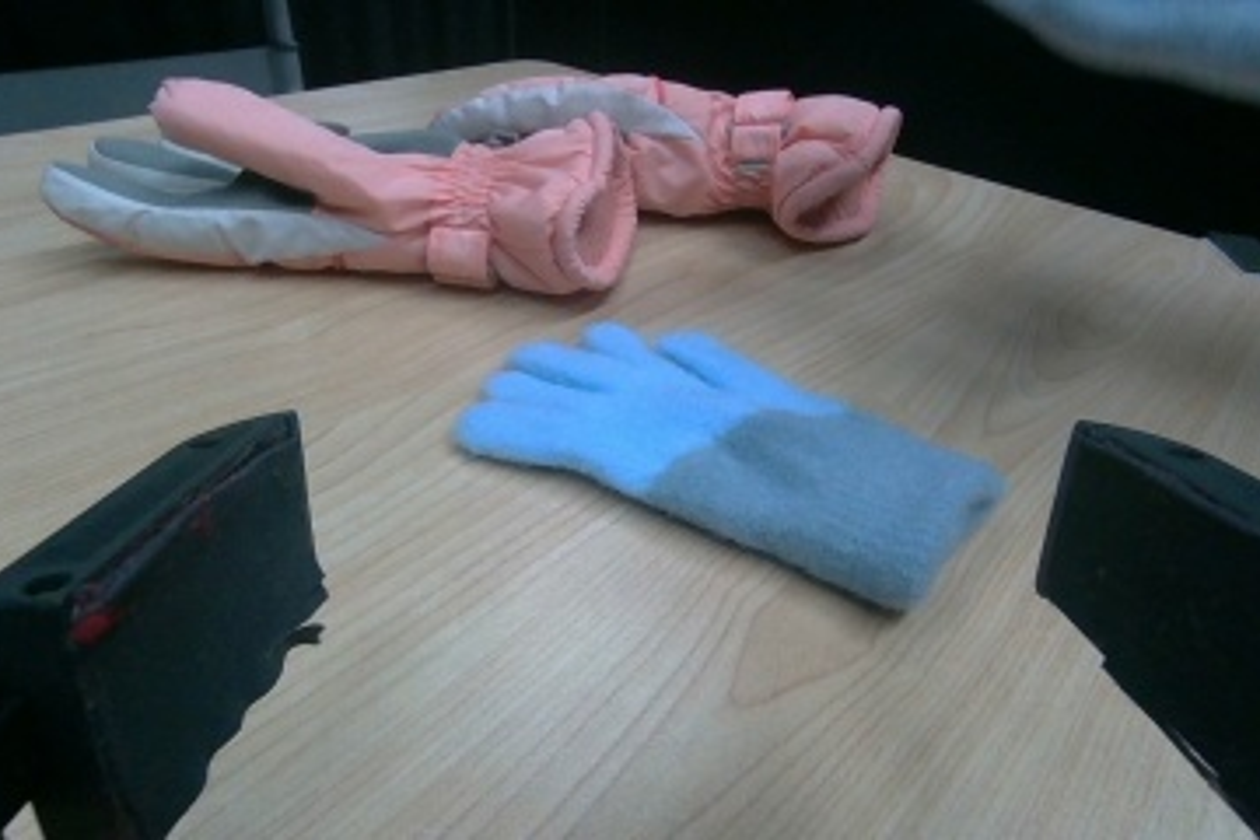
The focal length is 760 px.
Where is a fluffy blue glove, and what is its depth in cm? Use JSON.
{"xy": [663, 418], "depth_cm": 20.1}
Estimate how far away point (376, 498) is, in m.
0.187
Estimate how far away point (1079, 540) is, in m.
0.085
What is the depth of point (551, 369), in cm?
22.4
